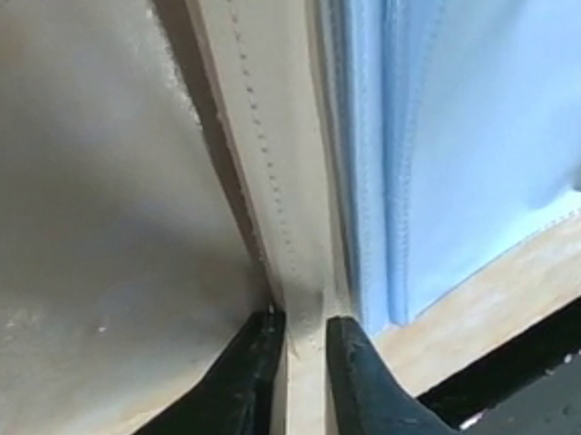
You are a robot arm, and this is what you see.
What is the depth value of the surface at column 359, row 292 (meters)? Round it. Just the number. 0.14
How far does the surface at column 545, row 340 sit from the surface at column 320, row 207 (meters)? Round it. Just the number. 0.16
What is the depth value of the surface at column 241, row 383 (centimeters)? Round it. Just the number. 11
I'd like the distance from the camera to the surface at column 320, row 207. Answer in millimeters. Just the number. 124
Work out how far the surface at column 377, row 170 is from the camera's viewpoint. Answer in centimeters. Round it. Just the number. 12
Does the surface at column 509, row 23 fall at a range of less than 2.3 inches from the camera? No.
